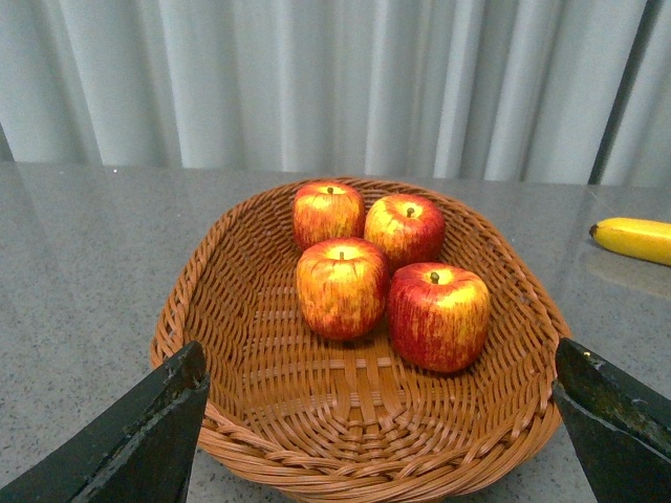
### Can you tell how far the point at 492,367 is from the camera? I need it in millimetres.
approximately 265 mm

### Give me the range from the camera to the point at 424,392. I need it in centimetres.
approximately 26.1 cm

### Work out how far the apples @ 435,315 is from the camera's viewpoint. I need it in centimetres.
approximately 25.1 cm

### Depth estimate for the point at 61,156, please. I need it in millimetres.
approximately 696 mm

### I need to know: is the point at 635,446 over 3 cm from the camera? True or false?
true

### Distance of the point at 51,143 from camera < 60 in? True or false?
true

